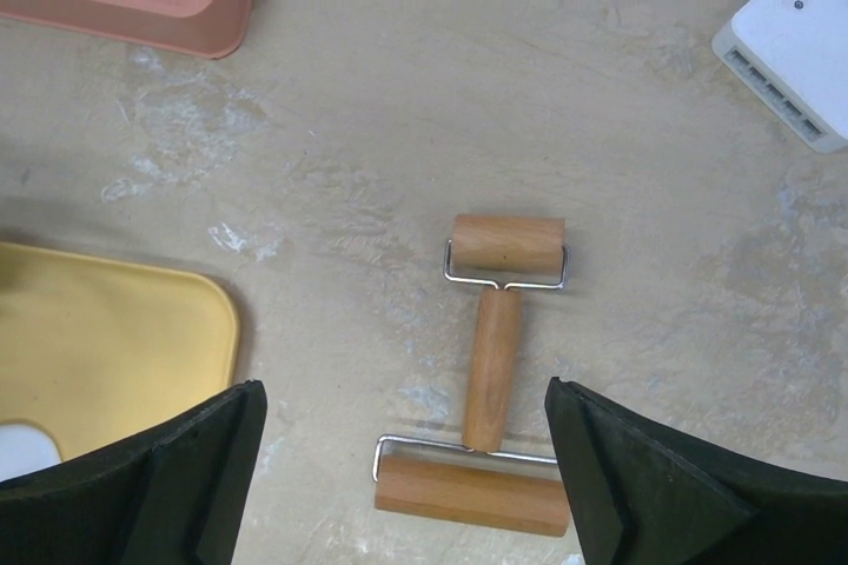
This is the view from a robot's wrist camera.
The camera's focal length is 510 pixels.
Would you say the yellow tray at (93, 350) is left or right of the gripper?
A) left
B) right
A
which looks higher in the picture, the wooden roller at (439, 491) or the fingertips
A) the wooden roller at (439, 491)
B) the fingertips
B
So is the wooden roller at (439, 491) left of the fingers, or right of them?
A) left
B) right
B
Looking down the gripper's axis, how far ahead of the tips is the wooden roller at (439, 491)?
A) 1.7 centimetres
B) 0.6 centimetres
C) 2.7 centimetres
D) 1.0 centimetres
C
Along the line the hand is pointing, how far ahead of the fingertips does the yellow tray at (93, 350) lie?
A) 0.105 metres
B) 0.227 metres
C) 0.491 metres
A
